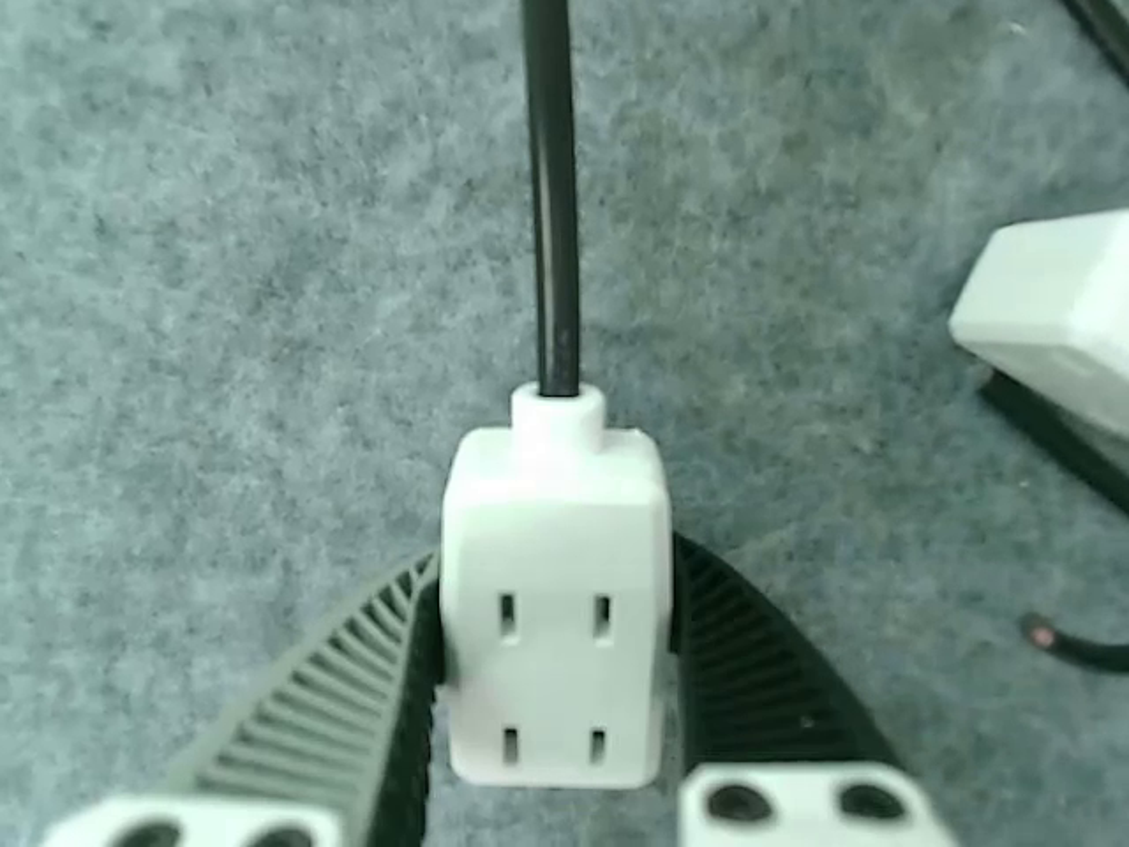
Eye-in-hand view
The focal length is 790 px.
(1) Give your best guess for how wide the white outlet socket seen at (556,637) is. Use centimetres.
Solution: I'd say 3.0 cm.
(2) Which is further off, the grey desk seen at (214,265) or the white outlet socket seen at (556,637)?
Solution: The grey desk is further.
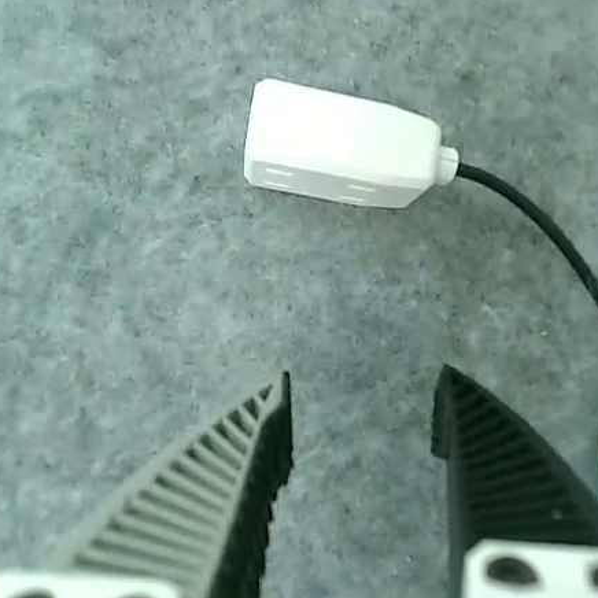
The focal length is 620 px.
(3) Give your best guess for how wide the white socket block seen at (342,166) is. Use centimetres.
Solution: I'd say 3.0 cm.
(4) Which is further off, the black lead seen at (561,247) or the white socket block seen at (342,166)?
Solution: The black lead is further.
